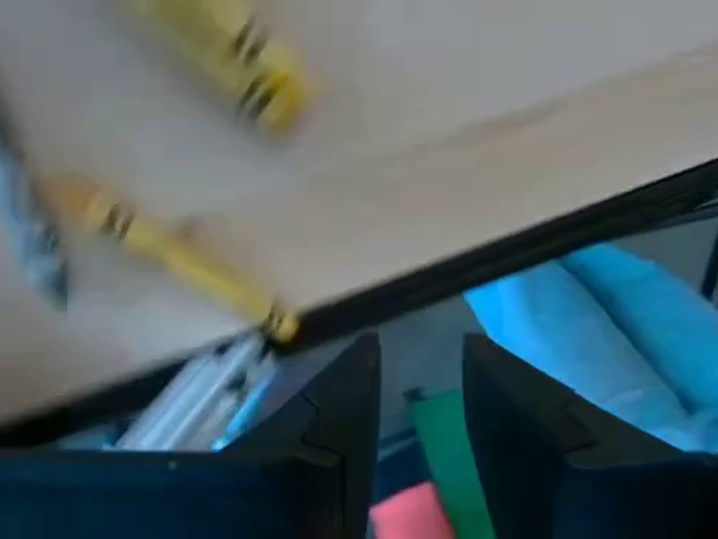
Turning the camera which way, left or right, would succeed in moving the grey crayon at (5, 174) toward the centre of the frame?
Answer:
left
Would the yellow crayon at (106, 217) be right of centre in a horizontally flipped copy of this image?
Answer:
yes
Which way should a virtual pan shift the view, left or right, so that the yellow crayon at (106, 217) drifts toward the centre?
Answer:
left
